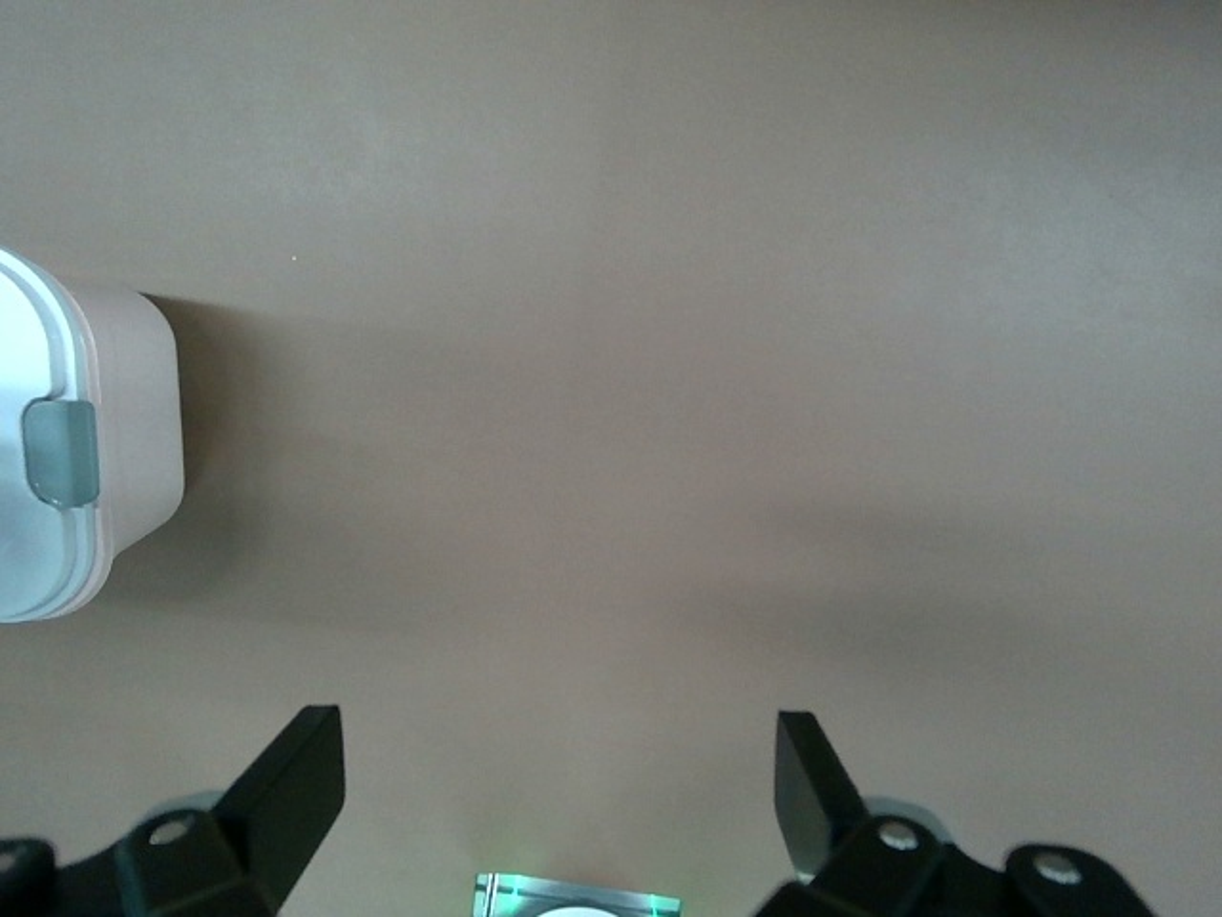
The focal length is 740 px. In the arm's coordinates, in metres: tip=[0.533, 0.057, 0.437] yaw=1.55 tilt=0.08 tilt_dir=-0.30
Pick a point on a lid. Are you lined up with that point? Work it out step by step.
Lid: at (48, 428)
Where the gripper would land: (608, 430)
Error right in the image ≈ -0.327 m
Error up in the image ≈ 0.029 m
Image right, in the arm's axes = (cos(yaw), sin(yaw)) = (cos(1.55), sin(1.55)) = (0.021, 1.000)
Image up, in the arm's axes = (-sin(yaw), cos(yaw)) = (-1.000, 0.021)
Move = error right × image right + error up × image up = -0.327 × (0.021, 1.000) + 0.029 × (-1.000, 0.021) = (-0.036, -0.326) m
Goal = tip + move = (0.533, 0.057) + (-0.036, -0.326) = (0.497, -0.269) m
Distance to move = √((-0.036)² + (-0.326)²) = 0.328 m
Lined up (within 0.02 m)? 0.328 ≥ 0.02, so no
